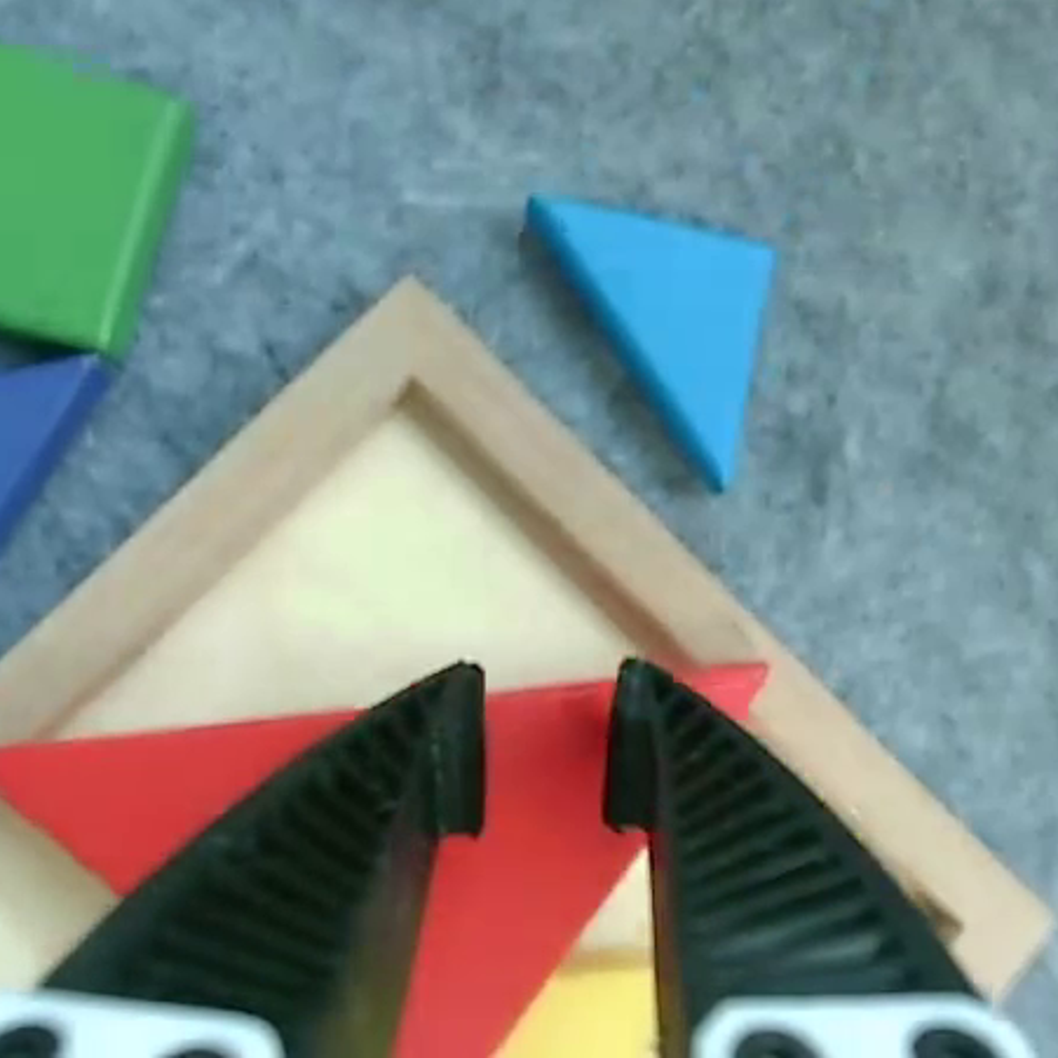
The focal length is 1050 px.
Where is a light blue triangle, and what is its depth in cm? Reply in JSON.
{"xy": [676, 294], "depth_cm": 14.5}
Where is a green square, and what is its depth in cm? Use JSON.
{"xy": [19, 188], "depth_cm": 13.6}
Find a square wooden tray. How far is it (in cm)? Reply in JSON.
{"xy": [407, 519], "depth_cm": 14.3}
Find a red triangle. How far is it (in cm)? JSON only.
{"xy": [514, 892], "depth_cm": 12.4}
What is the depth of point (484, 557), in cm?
14.3
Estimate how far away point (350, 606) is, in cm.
14.1
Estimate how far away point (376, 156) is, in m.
0.151
